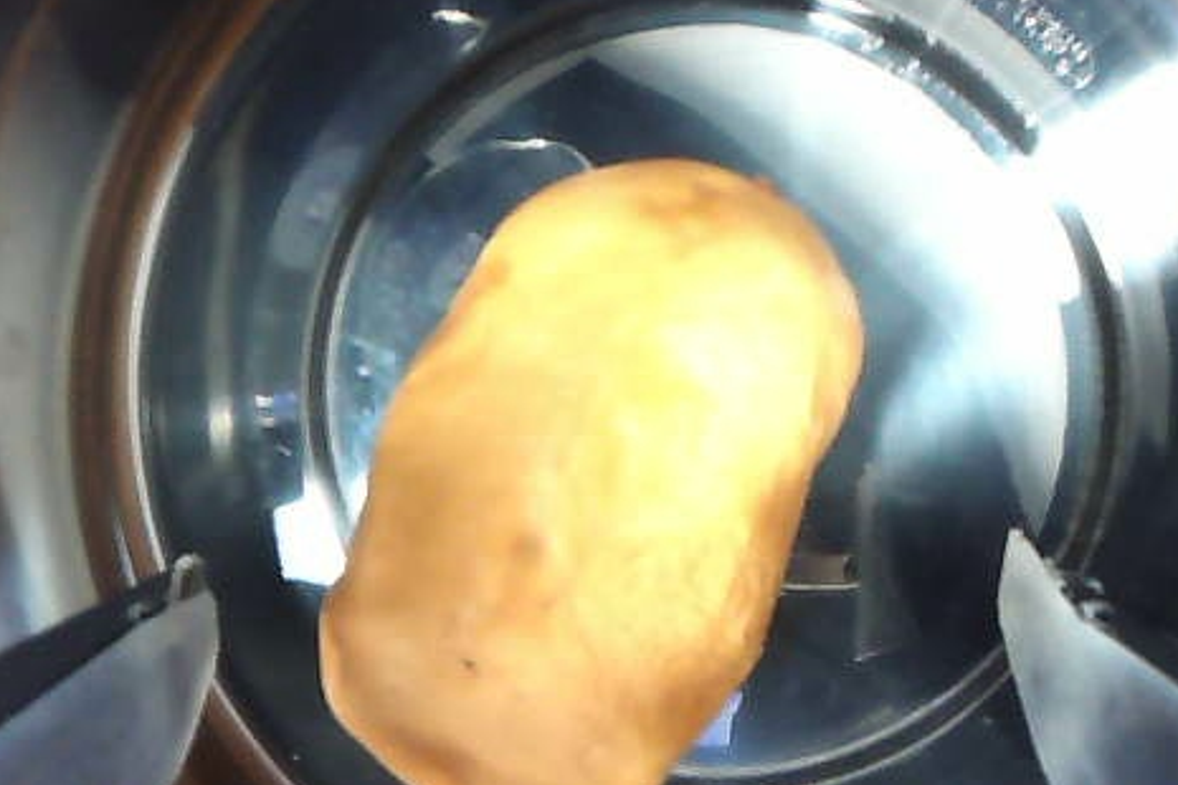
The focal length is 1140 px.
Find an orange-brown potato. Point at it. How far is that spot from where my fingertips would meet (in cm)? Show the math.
Where the fingertips would meet: pixel (617, 591), depth ≈ 13.4 cm
Orange-brown potato: pixel (601, 500), depth ≈ 12.4 cm
Forward = object depth − fingertip depth = 12.4 − 13.4 = -1.0 cm
Right of the fingertips ≈ -0.2 cm
Down from the fingertips ≈ -1.2 cm
Total distance = √(forward² + right² + down²) = √((-1.0)² + (-0.2)² + (-1.2)²) = 1.6 cm
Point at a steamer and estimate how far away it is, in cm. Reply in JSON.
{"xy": [16, 274], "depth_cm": 16.3}
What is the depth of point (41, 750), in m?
0.089
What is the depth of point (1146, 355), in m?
0.187
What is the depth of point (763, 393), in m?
0.126
